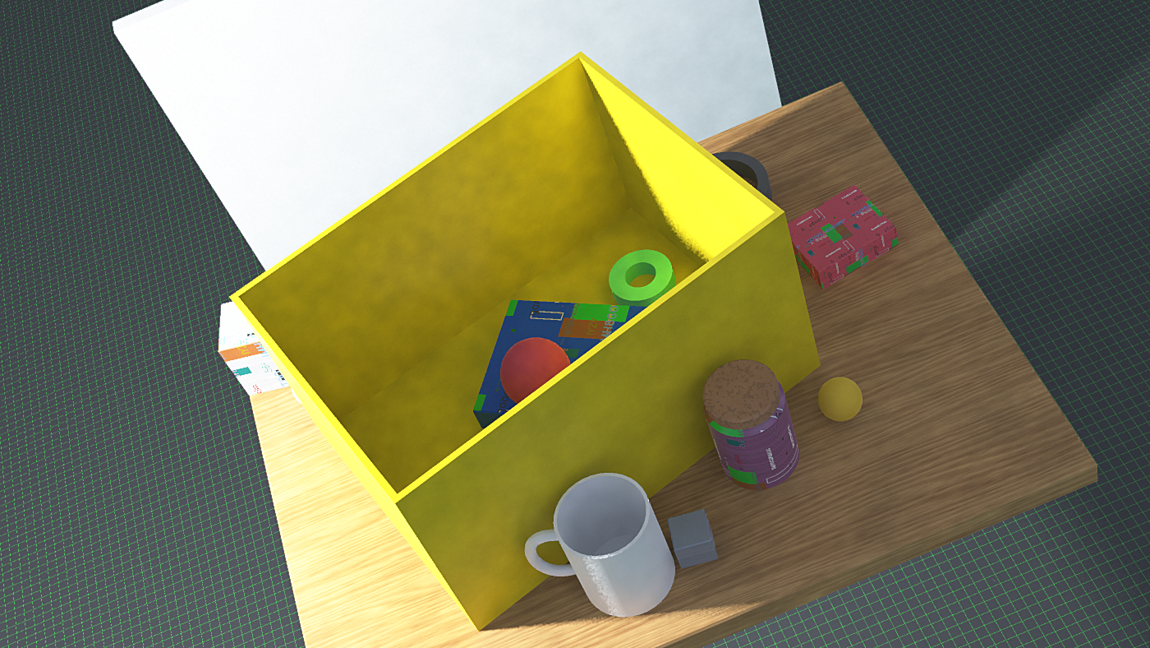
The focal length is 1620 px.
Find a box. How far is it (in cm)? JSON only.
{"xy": [840, 236], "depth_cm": 156.1}
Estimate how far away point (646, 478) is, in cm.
144.7
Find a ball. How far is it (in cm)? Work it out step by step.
Pixel: (839, 399)
Edges: (818, 399), (862, 399)
Size in the image = 862 − 818 = 44 px
True size ≈ 3.8 cm
Distance from the camera = focal length × true size ÷ size in the image = 1620 × 3.8 ÷ 44 = 139.9 cm
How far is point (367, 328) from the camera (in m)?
1.563
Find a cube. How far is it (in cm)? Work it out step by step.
Pixel: (692, 539)
Edges: (685, 514), (699, 563)
Size in the image = √((699 − 685)² + (563 − 514)²) = 51 px
True size ≈ 4.4 cm
Distance from the camera = focal length × true size ÷ size in the image = 1620 × 4.4 ÷ 51 = 139.8 cm
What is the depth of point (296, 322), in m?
1.505
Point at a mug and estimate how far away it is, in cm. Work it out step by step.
Pixel: (604, 529)
Edges: (558, 503), (668, 591)
Size in the image = √((668 − 558)² + (591 − 503)²) = 141 px
True size ≈ 12.4 cm
Distance from the camera = focal length × true size ÷ size in the image = 1620 × 12.4 ÷ 141 = 142.5 cm
